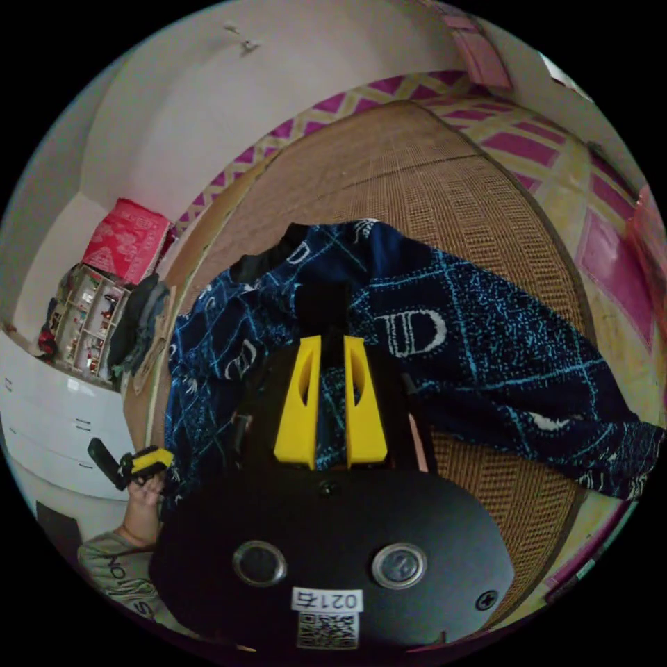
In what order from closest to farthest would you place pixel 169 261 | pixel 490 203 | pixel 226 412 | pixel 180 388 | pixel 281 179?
pixel 490 203 < pixel 226 412 < pixel 180 388 < pixel 281 179 < pixel 169 261

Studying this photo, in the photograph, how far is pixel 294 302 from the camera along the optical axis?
288 mm

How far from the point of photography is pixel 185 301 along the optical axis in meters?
0.67

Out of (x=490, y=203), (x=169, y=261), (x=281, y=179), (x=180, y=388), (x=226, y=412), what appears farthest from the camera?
(x=169, y=261)

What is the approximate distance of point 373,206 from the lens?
0.34 m

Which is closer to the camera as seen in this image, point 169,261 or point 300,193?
point 300,193

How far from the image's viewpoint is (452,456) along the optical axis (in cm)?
16.2

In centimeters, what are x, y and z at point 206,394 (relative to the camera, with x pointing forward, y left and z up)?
(38.0, 29.1, -12.3)

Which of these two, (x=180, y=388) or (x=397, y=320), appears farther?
(x=180, y=388)

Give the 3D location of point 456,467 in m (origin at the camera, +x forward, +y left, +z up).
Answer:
(0.155, -0.125, -0.132)

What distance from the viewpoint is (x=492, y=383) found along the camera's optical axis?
5.90 inches

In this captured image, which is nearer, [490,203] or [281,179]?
[490,203]

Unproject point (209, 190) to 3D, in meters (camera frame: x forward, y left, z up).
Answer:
(1.644, 1.485, 1.748)

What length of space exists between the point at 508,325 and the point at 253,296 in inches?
15.76

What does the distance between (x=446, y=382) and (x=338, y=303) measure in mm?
166

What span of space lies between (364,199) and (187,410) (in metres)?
0.66

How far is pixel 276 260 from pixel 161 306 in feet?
2.38

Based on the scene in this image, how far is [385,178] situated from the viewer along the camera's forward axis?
359mm

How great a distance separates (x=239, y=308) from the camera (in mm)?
387

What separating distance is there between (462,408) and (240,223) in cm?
93.9

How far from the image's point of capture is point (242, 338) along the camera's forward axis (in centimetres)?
35.0

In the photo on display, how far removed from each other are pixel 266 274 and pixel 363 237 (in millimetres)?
225

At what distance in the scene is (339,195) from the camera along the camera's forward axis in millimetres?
412
